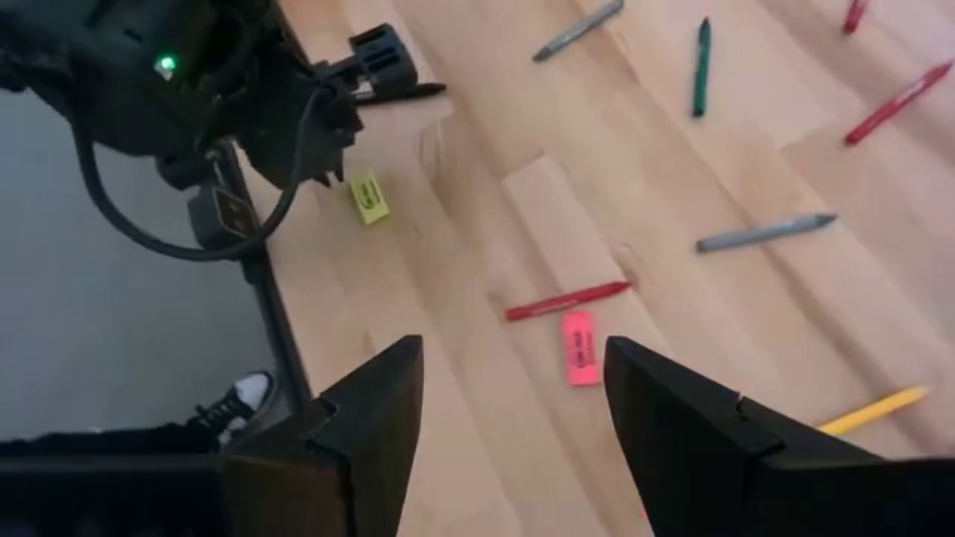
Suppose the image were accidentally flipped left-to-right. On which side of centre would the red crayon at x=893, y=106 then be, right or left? Left
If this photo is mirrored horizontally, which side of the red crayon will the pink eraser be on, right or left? Right
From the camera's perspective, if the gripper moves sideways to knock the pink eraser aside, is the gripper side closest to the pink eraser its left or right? Right
